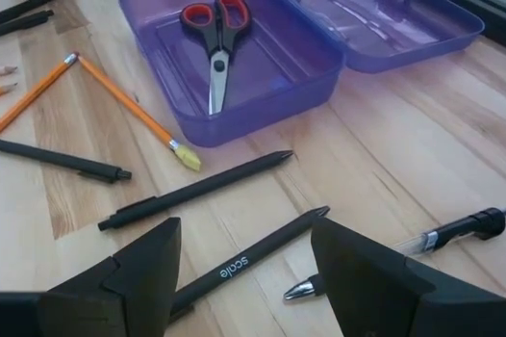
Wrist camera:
Does the hand's line of travel pass the pens located at [240, 260] at a distance of 40 mm or less? No.
Along the approach vector, what's the offset from the TCP to the pens located at [240, 260] (millimeters)? 61 mm forward.
